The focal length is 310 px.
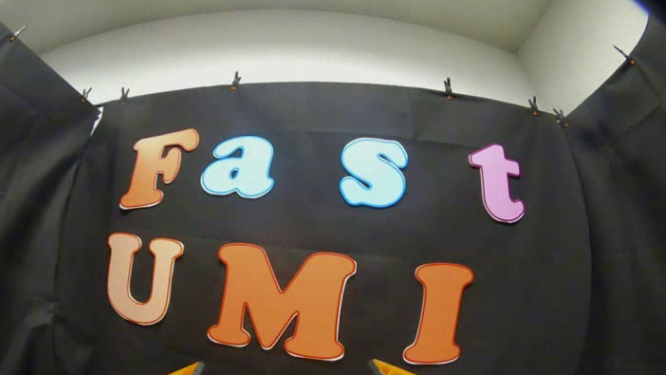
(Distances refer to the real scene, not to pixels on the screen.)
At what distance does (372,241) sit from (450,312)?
0.970 feet

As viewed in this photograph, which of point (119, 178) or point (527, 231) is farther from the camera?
point (119, 178)

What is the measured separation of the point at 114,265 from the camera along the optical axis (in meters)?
0.785

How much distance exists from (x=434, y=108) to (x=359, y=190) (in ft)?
1.479

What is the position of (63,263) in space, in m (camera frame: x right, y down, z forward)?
(-0.977, 0.271, 0.787)

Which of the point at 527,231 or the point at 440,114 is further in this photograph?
the point at 440,114

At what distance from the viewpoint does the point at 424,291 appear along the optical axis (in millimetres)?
721

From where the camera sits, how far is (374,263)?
75.6cm

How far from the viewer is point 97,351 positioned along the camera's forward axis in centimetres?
66.6

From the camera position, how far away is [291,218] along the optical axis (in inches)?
32.44

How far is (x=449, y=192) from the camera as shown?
0.850m

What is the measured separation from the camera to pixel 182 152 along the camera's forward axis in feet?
3.205

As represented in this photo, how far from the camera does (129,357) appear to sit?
0.644m

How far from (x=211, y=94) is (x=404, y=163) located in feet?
2.553

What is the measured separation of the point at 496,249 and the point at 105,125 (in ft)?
5.185

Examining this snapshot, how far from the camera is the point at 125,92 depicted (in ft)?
4.313

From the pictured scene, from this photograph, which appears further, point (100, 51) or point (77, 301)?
point (100, 51)

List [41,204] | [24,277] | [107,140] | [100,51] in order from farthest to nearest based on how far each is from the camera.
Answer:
1. [100,51]
2. [107,140]
3. [41,204]
4. [24,277]

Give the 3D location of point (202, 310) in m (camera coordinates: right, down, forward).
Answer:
(-0.341, 0.366, 0.704)

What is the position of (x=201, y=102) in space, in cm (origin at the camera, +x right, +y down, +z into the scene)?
(-48.6, -39.7, 109.0)

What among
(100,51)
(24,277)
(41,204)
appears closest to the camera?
(24,277)

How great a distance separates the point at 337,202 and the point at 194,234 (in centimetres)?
42.1

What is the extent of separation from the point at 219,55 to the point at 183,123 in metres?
0.987
